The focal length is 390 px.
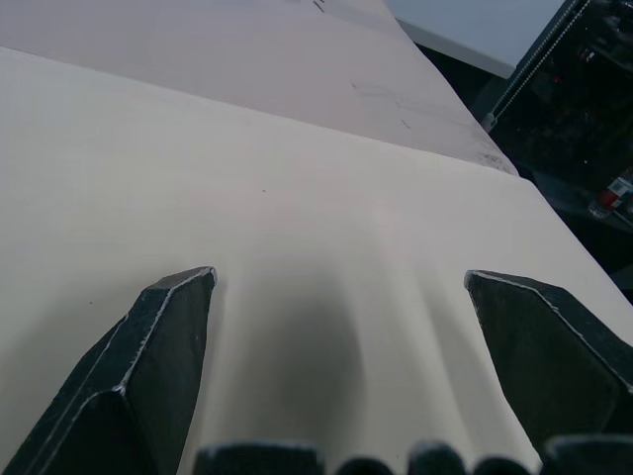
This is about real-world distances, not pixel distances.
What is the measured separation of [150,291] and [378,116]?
0.205 metres

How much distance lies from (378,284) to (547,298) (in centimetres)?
6.4

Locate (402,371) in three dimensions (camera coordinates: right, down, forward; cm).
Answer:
(2.6, 3.9, 11.3)

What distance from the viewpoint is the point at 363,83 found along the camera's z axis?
0.275 m

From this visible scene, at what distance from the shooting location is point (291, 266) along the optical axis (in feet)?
0.414

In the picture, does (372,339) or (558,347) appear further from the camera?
(372,339)

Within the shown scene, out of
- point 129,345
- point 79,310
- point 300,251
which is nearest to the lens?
point 129,345

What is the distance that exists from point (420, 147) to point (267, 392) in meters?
0.188

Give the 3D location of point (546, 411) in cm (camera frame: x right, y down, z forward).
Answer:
(4.3, 3.2, 7.2)

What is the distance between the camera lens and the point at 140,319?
6.7cm

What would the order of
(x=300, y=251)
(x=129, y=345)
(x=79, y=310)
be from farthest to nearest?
(x=300, y=251)
(x=79, y=310)
(x=129, y=345)

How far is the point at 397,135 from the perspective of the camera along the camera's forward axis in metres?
0.239

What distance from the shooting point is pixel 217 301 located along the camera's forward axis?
108 millimetres

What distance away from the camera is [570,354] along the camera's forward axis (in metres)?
0.066

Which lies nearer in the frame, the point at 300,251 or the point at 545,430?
the point at 545,430

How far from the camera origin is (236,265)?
119 millimetres

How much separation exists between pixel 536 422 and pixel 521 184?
0.195m

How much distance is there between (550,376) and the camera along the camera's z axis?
2.78 inches

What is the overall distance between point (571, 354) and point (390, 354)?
56 mm

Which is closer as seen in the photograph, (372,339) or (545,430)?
(545,430)

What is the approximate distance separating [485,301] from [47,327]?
104mm

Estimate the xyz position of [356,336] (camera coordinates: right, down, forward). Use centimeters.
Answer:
(1.3, 2.9, 11.6)

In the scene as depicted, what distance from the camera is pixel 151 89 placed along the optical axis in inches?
6.77
